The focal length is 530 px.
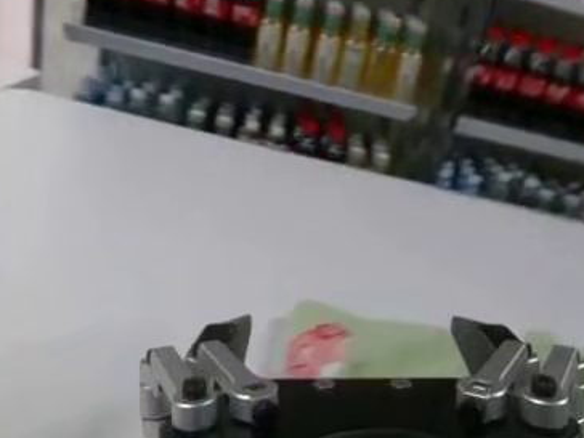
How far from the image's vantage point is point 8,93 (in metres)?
0.55

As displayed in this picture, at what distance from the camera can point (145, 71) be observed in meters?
1.53

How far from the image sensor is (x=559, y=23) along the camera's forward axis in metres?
1.50

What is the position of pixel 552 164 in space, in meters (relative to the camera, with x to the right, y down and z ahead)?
(0.833, -0.174, 1.624)

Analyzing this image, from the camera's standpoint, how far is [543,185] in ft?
4.85

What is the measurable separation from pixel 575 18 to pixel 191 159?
1449 mm

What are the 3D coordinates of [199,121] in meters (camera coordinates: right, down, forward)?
(-0.236, -0.253, 1.370)

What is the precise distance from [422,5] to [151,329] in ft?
4.88

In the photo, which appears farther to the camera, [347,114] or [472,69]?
[347,114]

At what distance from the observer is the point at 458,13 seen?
116.8 cm

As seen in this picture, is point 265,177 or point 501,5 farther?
point 501,5

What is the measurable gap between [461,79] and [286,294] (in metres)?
1.00

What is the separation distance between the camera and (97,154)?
1.555ft

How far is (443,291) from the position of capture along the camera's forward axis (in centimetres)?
40.3

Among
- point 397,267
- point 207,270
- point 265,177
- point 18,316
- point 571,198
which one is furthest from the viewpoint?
point 571,198

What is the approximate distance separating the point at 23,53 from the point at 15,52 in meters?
0.03

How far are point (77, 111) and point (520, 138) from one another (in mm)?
1139

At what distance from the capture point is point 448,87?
1211 millimetres

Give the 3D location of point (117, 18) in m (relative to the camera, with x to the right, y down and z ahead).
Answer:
(-0.421, -0.487, 1.285)

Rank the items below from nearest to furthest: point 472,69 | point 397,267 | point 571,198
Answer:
point 397,267 < point 472,69 < point 571,198

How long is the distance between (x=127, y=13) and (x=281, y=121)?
469mm

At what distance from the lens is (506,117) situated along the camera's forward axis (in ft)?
4.50
